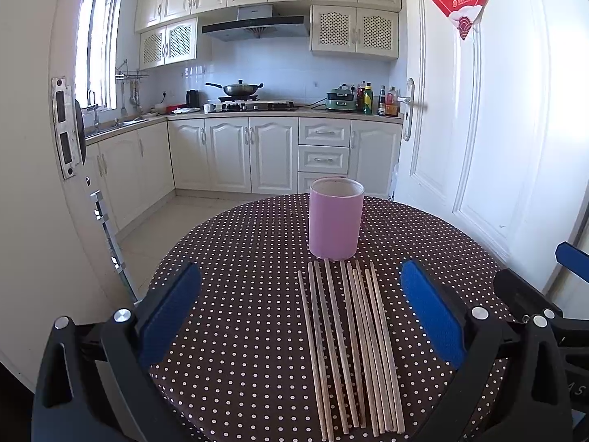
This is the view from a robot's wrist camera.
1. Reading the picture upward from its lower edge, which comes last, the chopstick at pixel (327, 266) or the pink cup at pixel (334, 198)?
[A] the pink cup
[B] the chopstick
[A]
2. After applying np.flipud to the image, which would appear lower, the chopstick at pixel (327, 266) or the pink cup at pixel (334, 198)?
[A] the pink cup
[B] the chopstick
[A]
